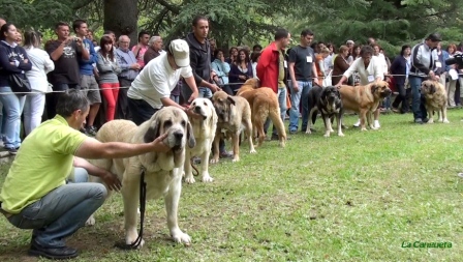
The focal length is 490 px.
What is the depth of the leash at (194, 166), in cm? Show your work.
Opposite edges: (192, 158), (195, 176)
Actual size ~ 24.9 cm
Size in pixels = sqrt((195 - 192)**2 + (176 - 158)**2) = 18 px
Depth = focal length * actual size / size in pixels = 490 * 24.9 / 18 = 677.8 cm
